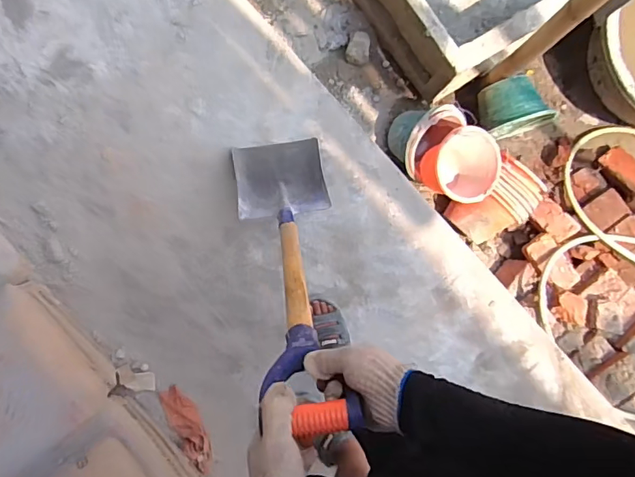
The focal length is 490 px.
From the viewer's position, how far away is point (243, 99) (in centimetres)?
140.6

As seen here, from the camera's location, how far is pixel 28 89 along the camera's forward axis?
4.475 feet

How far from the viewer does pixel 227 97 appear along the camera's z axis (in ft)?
4.602

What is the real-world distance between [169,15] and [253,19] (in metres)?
0.244

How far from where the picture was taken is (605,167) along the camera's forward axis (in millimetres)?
1823

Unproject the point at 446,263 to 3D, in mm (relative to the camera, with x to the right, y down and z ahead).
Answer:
(373, 71, 1448)

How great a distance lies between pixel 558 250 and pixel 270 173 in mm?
1068

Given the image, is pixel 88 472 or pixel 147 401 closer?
pixel 88 472

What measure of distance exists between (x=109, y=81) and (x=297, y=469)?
125.5 cm

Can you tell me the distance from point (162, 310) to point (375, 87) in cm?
108.5

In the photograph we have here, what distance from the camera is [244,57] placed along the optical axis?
1.398 m

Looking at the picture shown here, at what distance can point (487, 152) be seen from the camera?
5.350ft

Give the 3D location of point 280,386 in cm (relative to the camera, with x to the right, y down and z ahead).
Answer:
(-4.0, 15.6, 52.6)

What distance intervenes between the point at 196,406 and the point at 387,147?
3.549ft

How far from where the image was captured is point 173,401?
53.18 inches

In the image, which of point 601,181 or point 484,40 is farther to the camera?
point 601,181

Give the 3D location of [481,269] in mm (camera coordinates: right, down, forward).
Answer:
(478, 89, 1460)

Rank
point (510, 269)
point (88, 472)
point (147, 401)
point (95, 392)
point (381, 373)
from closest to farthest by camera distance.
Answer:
1. point (381, 373)
2. point (88, 472)
3. point (95, 392)
4. point (147, 401)
5. point (510, 269)

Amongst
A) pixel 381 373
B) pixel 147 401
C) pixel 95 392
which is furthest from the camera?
pixel 147 401

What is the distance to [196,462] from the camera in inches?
51.87

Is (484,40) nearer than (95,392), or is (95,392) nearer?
(95,392)

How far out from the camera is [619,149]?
182.7cm

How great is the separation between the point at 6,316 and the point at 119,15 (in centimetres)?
88.0
